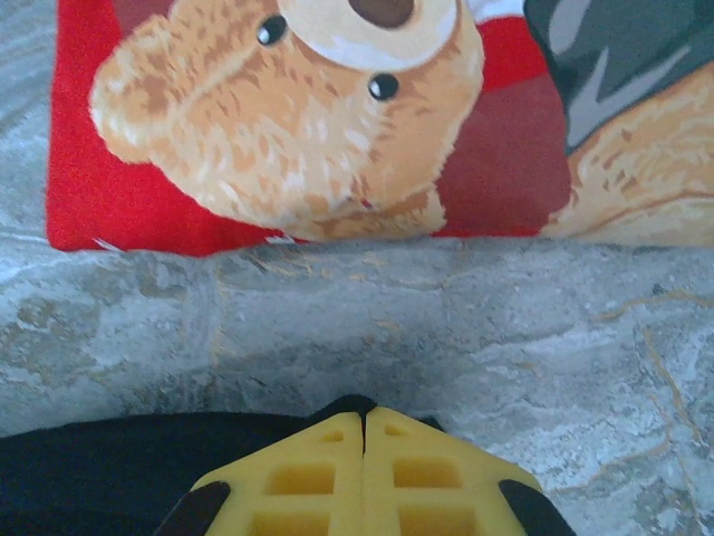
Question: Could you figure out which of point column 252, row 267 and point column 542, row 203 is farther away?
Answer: Point column 252, row 267

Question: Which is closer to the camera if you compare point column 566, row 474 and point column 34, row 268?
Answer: Point column 566, row 474

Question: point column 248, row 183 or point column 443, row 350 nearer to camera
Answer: Point column 248, row 183

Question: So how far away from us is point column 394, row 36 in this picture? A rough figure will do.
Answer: 12 cm

